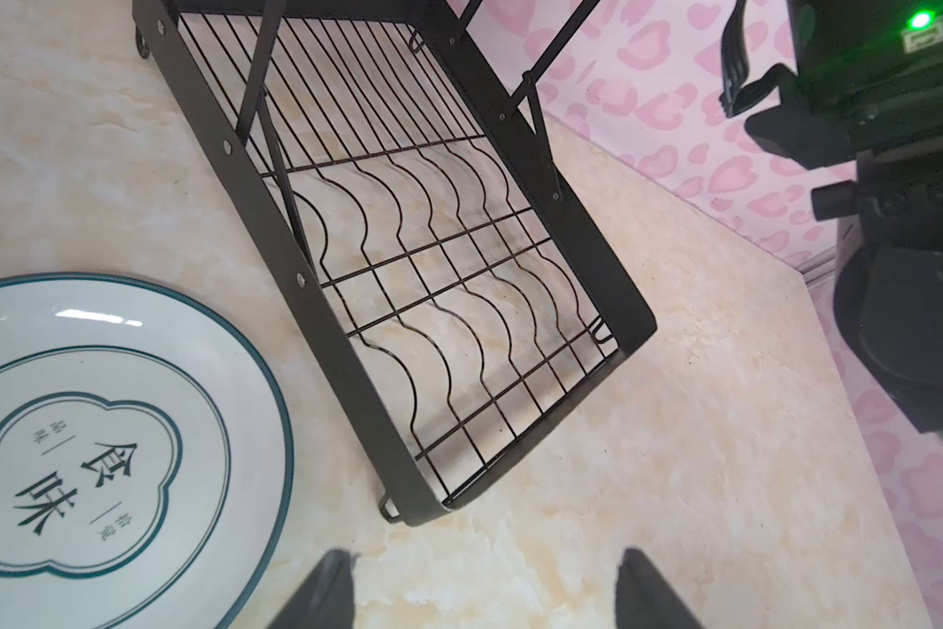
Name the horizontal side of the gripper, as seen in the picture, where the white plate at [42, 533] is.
left

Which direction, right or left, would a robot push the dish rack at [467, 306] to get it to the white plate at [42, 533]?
left

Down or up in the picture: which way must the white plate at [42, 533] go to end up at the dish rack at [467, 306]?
up

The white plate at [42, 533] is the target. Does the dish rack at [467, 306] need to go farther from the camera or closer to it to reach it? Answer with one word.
closer

